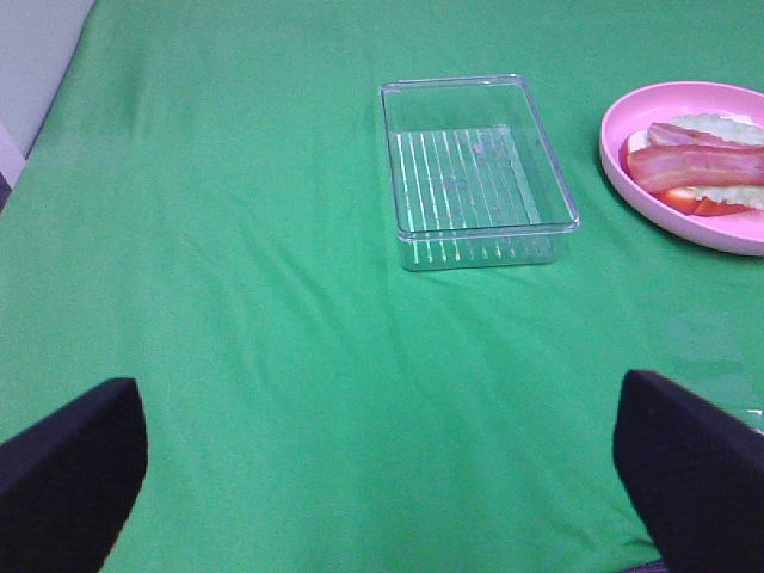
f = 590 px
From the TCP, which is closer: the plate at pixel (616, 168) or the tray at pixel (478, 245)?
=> tray
